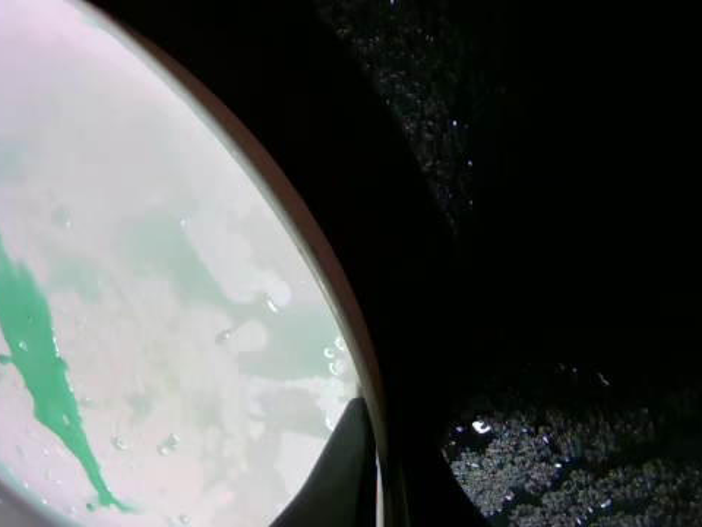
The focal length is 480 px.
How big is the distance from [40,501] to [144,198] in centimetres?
12.7

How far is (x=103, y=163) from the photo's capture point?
92 millimetres

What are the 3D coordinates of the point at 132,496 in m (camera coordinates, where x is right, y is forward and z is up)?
(-0.061, 0.135, -0.065)

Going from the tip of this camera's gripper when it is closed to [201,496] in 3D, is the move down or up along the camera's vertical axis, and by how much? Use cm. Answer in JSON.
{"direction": "down", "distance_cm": 2.5}

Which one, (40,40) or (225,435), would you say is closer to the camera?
(40,40)

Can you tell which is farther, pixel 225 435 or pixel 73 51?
pixel 225 435

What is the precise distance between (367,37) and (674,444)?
83 mm

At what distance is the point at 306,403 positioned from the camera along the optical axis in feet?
0.323

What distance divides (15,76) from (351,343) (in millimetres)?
81

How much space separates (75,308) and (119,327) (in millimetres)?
12

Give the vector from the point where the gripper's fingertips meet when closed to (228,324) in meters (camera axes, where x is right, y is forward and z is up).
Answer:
(-0.029, 0.002, 0.022)

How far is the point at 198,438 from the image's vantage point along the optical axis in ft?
0.376

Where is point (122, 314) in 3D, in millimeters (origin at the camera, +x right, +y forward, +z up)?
(-51, 107, -11)

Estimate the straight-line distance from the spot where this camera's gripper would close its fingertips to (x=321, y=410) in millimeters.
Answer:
12

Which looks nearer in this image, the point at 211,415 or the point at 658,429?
the point at 658,429

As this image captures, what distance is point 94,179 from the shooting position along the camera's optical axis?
0.094 m

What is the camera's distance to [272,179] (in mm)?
83

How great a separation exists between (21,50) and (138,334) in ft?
0.196

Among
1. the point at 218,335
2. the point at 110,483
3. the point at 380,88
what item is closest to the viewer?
the point at 380,88

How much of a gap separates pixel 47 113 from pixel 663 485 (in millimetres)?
132

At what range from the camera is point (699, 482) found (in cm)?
7.8

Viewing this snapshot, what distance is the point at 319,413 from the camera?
98 mm

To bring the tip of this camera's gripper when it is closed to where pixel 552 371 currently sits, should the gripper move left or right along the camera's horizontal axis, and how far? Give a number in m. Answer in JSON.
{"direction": "right", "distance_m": 0.030}

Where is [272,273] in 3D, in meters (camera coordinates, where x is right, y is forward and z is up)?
(-0.014, 0.089, -0.002)

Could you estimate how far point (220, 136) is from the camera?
0.268ft

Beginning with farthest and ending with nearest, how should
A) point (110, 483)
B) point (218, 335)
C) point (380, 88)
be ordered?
point (110, 483), point (218, 335), point (380, 88)

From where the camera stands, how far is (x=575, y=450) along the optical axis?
0.084 meters
